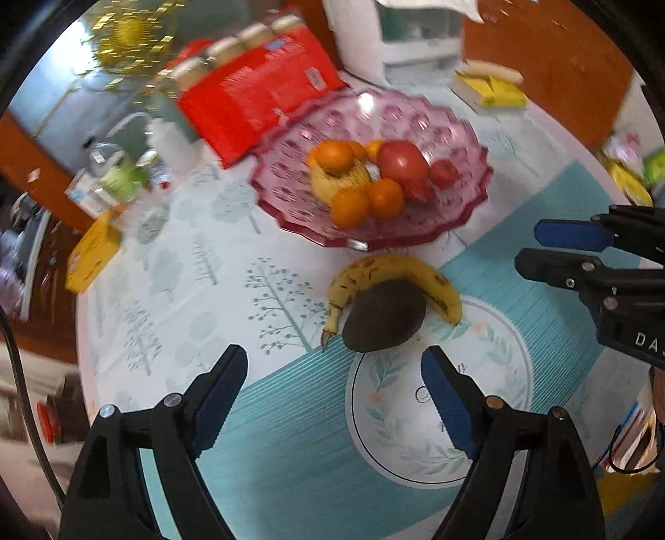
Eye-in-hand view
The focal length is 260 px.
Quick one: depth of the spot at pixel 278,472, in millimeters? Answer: 210 millimeters
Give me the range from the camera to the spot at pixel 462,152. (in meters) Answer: 0.251 meters
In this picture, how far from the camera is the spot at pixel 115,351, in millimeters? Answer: 299 millimeters
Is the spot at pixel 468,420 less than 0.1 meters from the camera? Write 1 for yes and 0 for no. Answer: 1
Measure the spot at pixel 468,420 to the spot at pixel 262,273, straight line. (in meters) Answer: 0.269 meters
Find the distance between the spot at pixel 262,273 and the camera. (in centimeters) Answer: 29.5 centimeters
